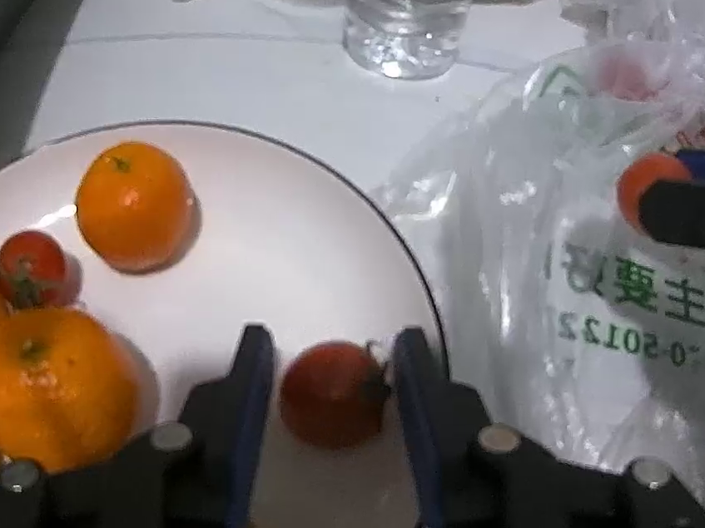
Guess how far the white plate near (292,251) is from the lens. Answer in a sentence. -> The distance between the lens and the white plate near (292,251) is 16.2 centimeters.
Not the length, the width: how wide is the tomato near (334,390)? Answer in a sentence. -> A gripper closing on the tomato near (334,390) needs an opening of about 2.5 centimeters.
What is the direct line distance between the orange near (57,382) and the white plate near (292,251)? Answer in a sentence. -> The vector from the orange near (57,382) to the white plate near (292,251) has a length of 8.5 centimeters.
